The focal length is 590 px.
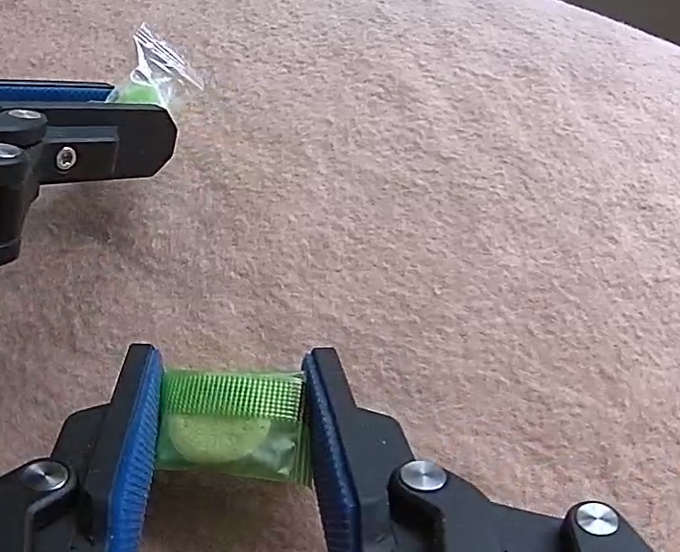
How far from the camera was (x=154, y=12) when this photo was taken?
0.203 meters

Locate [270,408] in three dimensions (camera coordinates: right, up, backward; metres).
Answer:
(-0.013, -0.026, -0.114)

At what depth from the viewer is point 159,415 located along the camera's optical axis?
0.375ft

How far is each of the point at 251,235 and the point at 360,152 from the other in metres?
0.043

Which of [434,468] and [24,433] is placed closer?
[434,468]

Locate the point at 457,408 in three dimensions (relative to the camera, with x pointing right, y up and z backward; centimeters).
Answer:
(2.8, -3.0, -13.3)

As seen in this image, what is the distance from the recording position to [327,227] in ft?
0.513

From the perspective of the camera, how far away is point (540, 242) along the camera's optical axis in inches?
6.21

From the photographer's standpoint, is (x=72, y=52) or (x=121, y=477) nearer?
(x=121, y=477)

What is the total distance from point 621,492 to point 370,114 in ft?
0.424

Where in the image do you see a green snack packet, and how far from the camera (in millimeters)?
[230,437], 113 millimeters

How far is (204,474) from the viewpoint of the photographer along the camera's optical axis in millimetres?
121

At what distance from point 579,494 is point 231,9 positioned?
0.198 m

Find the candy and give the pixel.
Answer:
(143, 91)

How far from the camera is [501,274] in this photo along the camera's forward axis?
0.498 feet

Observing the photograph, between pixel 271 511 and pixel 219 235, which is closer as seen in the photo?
pixel 271 511

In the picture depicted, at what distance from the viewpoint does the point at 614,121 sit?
185 mm

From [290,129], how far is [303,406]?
0.092 meters

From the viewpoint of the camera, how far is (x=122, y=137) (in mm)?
133
